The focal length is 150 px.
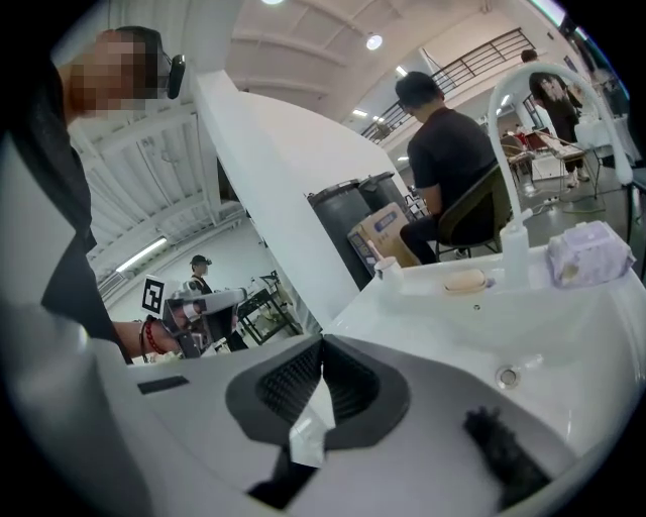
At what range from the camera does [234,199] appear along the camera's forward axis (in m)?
2.75

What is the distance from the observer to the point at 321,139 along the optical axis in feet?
7.18

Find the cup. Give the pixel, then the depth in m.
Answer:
(389, 268), 0.422 m

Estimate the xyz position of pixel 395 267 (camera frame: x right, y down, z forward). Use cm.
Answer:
(20.6, 2.6, 42.4)

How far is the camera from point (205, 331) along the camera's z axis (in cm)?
22.1

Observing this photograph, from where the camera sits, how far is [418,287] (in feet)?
1.26

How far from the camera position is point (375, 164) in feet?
9.68

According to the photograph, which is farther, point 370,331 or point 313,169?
point 313,169

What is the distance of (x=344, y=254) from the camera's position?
1117mm

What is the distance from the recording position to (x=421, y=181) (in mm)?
562

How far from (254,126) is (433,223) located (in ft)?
3.65

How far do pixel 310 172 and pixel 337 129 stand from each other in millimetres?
1657

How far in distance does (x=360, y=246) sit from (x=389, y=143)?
605.5 cm

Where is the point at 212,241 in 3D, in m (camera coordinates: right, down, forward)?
(-2.938, -0.426, 3.444)

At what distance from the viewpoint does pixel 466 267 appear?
31.1cm

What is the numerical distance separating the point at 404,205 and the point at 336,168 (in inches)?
47.42

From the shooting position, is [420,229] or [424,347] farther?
[420,229]

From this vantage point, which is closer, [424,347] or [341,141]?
[424,347]
